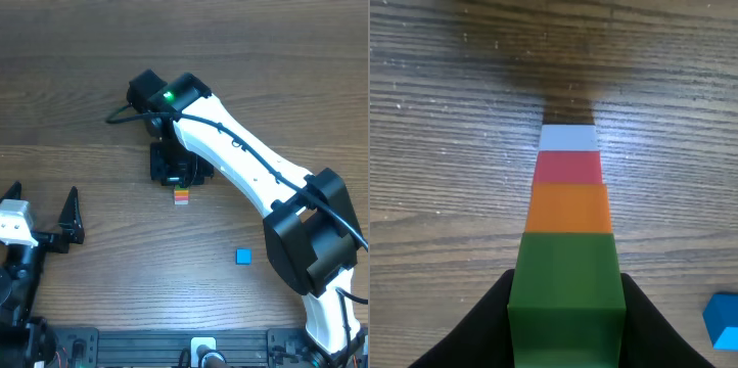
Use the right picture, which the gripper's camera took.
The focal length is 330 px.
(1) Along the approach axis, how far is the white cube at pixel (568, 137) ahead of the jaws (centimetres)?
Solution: Approx. 7.0 cm
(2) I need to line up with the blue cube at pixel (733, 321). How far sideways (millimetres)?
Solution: 104 mm right
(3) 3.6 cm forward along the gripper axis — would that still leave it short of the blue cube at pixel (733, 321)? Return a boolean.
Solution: True
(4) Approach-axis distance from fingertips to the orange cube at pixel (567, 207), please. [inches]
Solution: Approx. 0.8 in
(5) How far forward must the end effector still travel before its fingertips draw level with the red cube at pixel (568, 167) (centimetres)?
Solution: Approx. 4.4 cm
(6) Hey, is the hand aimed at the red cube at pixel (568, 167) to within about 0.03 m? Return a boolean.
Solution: True
